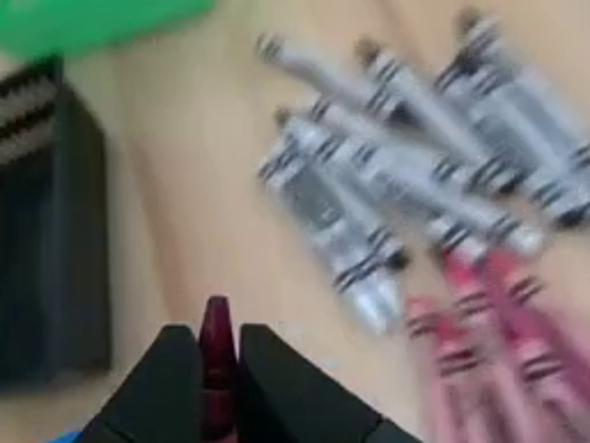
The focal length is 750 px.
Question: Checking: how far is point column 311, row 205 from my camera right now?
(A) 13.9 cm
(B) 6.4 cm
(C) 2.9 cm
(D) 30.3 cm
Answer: D

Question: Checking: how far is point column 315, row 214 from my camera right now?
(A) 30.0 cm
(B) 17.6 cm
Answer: A

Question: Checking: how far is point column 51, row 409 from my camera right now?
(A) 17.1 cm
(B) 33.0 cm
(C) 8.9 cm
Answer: B

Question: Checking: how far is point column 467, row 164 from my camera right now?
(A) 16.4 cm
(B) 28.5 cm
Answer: B

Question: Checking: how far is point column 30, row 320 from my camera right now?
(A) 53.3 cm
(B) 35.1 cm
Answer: B

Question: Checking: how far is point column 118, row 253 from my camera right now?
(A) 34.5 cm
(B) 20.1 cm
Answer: A

